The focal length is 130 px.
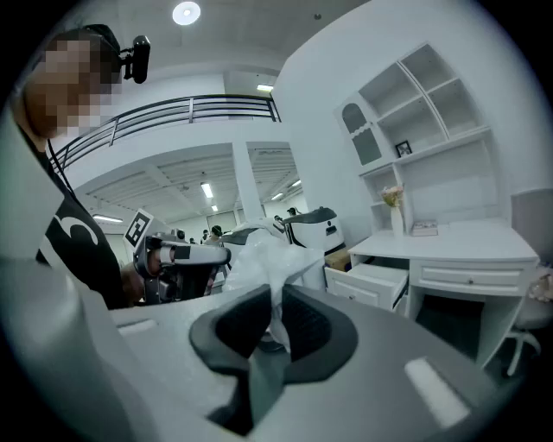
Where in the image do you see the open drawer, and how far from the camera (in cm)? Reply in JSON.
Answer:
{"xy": [374, 281], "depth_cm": 44.9}

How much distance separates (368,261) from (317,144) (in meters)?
1.555

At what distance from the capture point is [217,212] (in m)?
4.436

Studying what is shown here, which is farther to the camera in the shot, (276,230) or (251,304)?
(276,230)

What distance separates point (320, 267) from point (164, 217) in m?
5.182

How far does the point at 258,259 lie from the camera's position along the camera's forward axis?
12.3 cm

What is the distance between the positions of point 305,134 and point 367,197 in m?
1.405

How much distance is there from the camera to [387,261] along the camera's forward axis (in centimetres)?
83.9

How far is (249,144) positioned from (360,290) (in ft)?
7.446

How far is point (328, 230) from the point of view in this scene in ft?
4.163

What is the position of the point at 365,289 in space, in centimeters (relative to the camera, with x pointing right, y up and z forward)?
(40.2, -31.7, 48.5)

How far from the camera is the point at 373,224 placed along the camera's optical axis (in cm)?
95.0

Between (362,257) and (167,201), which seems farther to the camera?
(167,201)

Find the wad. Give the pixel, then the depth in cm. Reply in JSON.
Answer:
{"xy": [265, 255], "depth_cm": 12.2}

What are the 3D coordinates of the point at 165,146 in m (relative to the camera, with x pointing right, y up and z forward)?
(-1.564, 1.034, 1.339)

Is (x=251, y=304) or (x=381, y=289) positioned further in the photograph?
(x=381, y=289)

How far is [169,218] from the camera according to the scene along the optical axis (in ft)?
12.497

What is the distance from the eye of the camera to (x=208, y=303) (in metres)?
0.069

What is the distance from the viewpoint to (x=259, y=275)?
0.115 m
